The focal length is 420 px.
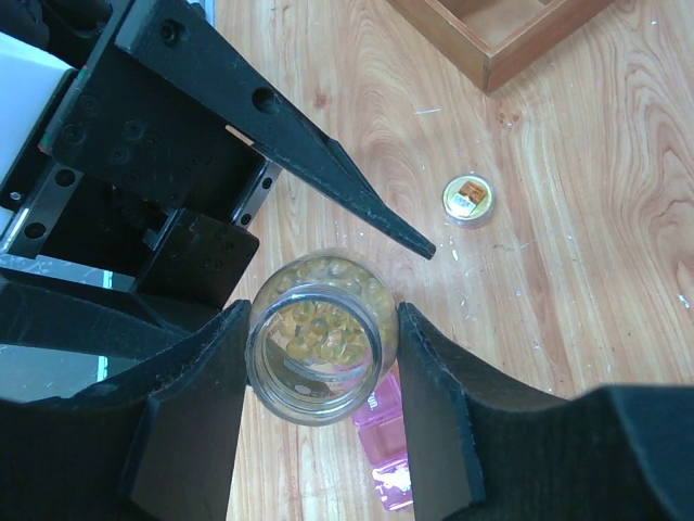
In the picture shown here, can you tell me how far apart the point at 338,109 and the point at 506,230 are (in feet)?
0.624

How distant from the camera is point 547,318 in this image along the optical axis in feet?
0.985

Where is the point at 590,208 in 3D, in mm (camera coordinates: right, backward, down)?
(183, -311, -36)

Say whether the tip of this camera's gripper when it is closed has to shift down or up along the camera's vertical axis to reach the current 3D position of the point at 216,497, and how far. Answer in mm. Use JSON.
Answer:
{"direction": "down", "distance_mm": 39}

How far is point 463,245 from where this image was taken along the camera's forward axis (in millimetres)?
331

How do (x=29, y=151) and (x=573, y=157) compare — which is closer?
(x=29, y=151)

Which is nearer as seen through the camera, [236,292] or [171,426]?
[171,426]

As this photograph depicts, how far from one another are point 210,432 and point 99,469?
1.68 inches

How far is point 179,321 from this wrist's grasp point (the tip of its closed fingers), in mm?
53

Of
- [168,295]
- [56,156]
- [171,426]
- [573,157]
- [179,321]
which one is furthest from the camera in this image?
[573,157]

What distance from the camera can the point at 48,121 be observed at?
13.1 centimetres

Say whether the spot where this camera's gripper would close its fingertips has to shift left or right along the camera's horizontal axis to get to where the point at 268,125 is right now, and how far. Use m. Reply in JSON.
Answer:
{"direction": "left", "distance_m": 0.019}

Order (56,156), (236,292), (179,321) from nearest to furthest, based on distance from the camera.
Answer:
(56,156) → (179,321) → (236,292)

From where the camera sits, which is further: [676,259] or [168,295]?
[676,259]

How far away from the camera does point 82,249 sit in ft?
0.493

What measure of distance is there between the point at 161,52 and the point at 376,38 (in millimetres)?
334

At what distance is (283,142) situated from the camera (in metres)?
0.142

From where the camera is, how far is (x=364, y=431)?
1.024 feet

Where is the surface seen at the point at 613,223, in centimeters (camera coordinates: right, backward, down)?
(19.6, -30.4, -2.5)

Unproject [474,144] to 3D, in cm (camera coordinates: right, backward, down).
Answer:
(10.8, -34.9, -9.4)

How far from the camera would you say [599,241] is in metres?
0.303

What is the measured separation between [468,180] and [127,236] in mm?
252

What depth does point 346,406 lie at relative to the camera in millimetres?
120

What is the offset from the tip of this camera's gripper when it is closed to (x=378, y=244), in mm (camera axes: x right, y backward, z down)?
(35, -202, -30)

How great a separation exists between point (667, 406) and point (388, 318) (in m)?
0.097

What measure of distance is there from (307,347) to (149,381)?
0.169 feet

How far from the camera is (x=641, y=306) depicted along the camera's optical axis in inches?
11.22
